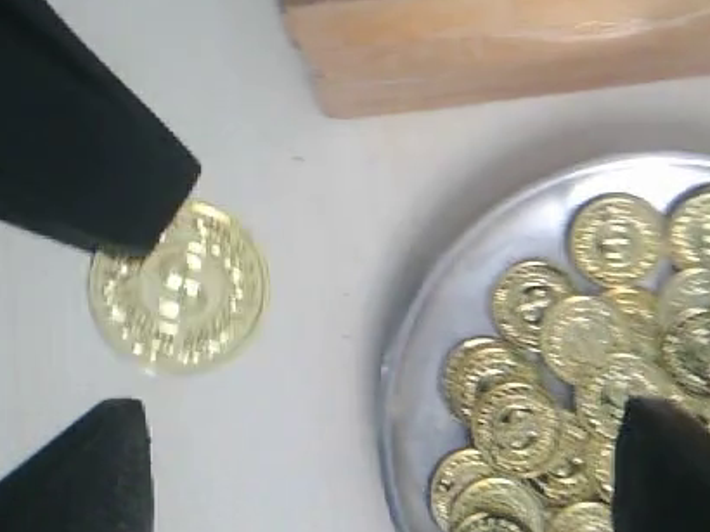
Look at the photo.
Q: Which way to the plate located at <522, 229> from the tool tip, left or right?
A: right
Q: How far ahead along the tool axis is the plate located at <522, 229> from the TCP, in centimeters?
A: 20.0 cm
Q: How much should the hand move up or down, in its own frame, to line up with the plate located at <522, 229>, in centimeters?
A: down 4.4 cm
